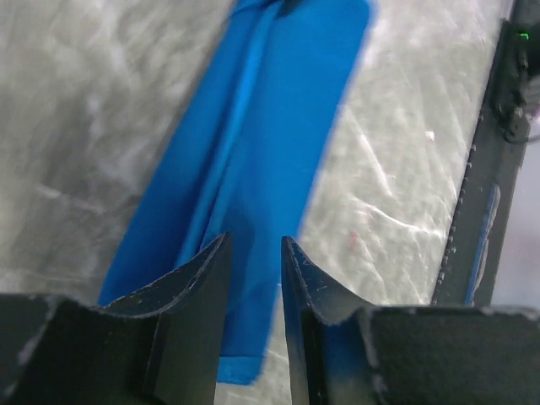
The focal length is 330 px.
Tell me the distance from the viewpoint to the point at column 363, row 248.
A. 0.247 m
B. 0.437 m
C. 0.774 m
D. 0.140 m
A

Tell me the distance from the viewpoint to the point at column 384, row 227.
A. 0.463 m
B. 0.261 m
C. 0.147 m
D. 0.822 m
B

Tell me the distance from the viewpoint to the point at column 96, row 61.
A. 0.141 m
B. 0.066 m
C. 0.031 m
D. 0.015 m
A

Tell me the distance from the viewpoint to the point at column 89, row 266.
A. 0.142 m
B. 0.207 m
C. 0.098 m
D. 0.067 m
A

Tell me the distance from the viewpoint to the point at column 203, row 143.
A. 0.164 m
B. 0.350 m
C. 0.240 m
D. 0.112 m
A

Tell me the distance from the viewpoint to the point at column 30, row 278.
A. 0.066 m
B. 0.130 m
B

